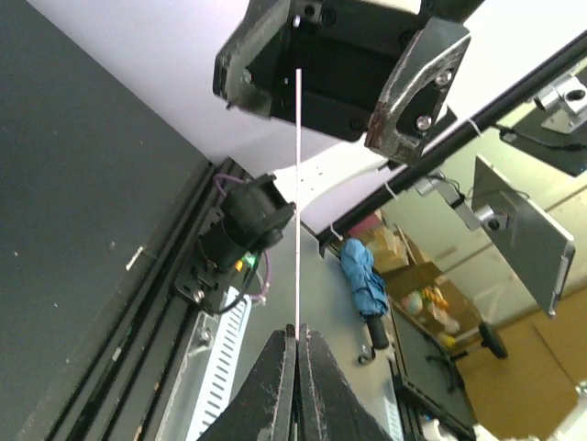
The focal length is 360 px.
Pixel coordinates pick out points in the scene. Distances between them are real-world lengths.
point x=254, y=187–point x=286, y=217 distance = 54 mm
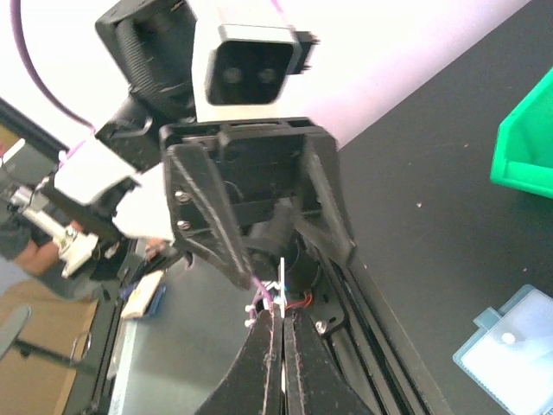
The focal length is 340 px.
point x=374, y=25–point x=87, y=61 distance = 516 mm
